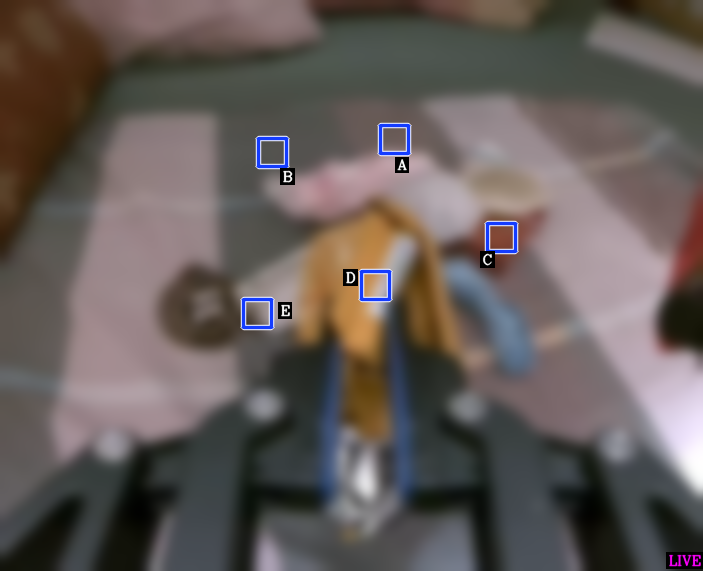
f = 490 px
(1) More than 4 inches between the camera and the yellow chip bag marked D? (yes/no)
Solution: Yes.
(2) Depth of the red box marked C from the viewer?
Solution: About 16.0 inches.
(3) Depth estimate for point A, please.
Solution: Around 21.7 inches.
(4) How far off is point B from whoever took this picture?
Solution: Roughly 20.3 inches.
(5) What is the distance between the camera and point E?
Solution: Roughly 13.2 inches.
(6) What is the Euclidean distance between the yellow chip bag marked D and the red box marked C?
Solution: Estimated: 12.4 inches.
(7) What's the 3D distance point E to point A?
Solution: That's roughly 12.2 inches.
